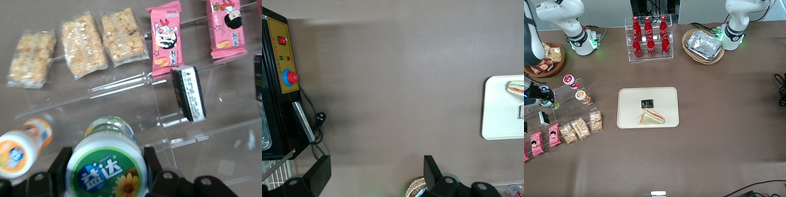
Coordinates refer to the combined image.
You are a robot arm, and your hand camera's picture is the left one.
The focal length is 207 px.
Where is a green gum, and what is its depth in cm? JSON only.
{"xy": [107, 172], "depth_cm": 12.7}
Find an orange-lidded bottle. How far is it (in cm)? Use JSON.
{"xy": [17, 151], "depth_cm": 25.7}
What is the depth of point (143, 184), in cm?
12.7
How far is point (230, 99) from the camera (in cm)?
41.8
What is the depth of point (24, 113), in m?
0.43
